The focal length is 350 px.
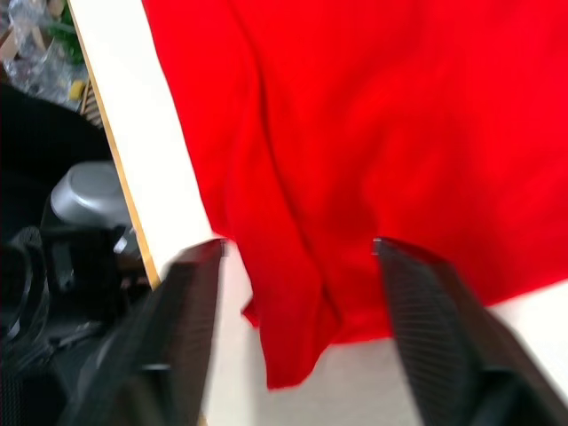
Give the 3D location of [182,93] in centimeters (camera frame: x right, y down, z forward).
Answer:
(-5.8, -6.7, 19.8)

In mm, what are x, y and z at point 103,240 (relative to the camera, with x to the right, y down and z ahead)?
(-190, 31, 362)

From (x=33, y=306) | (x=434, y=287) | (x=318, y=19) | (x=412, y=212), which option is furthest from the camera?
(x=33, y=306)

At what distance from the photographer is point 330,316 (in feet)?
0.400

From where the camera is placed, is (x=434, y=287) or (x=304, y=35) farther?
(x=304, y=35)

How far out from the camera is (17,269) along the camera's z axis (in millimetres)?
280

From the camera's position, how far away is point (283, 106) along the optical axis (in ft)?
0.534

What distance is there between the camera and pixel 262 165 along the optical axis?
0.153m

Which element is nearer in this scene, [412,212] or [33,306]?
[412,212]

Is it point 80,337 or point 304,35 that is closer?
point 304,35

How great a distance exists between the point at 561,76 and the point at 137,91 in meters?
0.221

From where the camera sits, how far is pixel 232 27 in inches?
7.70

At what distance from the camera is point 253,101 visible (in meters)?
0.166

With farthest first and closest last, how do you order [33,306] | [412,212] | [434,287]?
[33,306], [412,212], [434,287]

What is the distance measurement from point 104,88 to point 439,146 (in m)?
0.229

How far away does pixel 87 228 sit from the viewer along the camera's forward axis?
1.203ft

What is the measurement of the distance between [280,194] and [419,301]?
8.1 cm

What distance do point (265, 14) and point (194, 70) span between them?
51mm

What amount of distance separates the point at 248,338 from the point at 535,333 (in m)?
0.093

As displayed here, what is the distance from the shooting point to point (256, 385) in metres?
0.129

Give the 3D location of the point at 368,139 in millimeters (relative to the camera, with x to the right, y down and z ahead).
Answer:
(34, -28, 137)

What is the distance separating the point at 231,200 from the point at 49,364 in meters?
0.266

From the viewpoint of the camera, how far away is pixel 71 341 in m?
0.296
